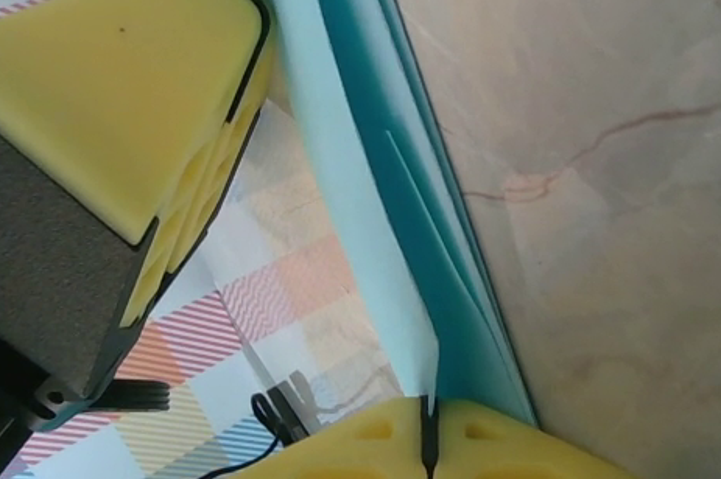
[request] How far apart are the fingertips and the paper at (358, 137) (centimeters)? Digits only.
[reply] 4.6
